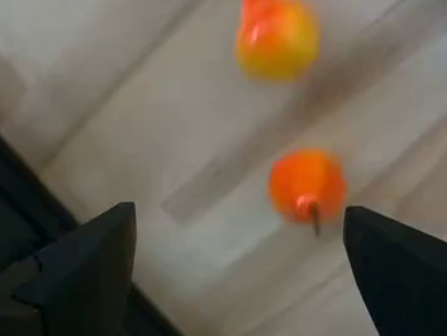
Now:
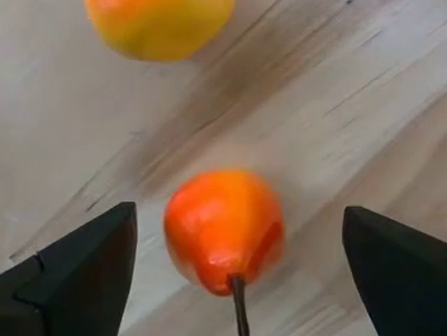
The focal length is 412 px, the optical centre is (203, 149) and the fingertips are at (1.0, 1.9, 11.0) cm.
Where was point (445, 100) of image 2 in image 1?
out of view
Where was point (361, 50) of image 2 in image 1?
[400, 78]
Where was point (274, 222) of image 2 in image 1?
[341, 183]
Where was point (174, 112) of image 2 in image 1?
[277, 112]
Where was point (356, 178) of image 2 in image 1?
[399, 159]
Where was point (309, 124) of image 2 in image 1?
[366, 123]
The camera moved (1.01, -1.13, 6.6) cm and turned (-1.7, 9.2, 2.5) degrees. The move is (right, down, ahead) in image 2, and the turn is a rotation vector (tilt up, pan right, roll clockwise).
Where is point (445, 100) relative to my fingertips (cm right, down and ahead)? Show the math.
In image 1: out of view, so can't triangulate
Depth by eye ≈ 10.2 cm
Right of the camera = (x - centre x) * depth / focal length = (445 - 203) * 10.2 / 412 = 6.0 cm
Down from the camera = (y - centre y) * depth / focal length = (100 - 149) * 10.2 / 412 = -1.2 cm
From the fingertips = (right, down, depth) - fingertips = (6.0, -1.2, 10.2) - (1.0, 1.9, 11.0) = (5.0, -3.1, -0.8) cm
Would closing now pinch that exact spot? no
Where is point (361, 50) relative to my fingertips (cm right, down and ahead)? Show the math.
In image 1: (400, 78)
Lens distortion: small
Corrected for the turn = (400, 78) rotated by (1.7, -9.2, -2.5) degrees = (321, 63)
Shift in x = 321 - 361 = -40 px
Pixels from centre = 321 - 203 = 118 px
Depth = (focal length * move right - pixels from centre * move ahead) / shift = (412 * 1.01 - 118 * 6.6) / (-40) = (416.12 - 778.8) / (-40) = -362.68 / (-40) = 9.1 cm
Right of the camera = (x - centre x) * depth / focal length = (361 - 203) * 9.1 / 412 = 3.5 cm
Down from the camera = (y - centre y) * depth / focal length = (50 - 149) * 9.1 / 412 = -2.2 cm
From the fingertips = (right, down, depth) - fingertips = (3.5, -2.2, 9.1) - (1.0, 1.9, 11.0) = (2.5, -4.1, -1.9) cm
Would closing now pinch that exact spot? no
